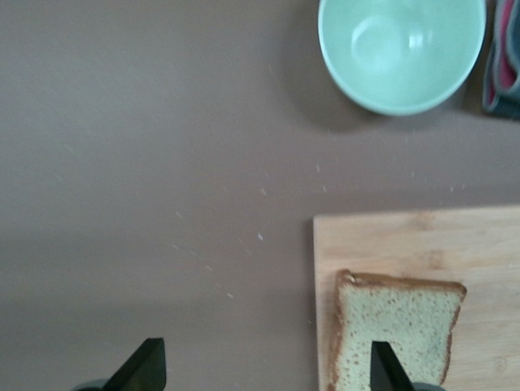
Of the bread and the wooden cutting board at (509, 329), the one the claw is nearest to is the bread.
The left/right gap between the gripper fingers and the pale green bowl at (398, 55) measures 0.098 m right.
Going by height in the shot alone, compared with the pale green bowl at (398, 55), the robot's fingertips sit lower.
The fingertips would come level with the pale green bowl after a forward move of 0.145 m.
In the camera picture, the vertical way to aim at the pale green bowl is up.
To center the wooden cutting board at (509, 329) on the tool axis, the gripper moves 0.221 m right and 0.065 m down.
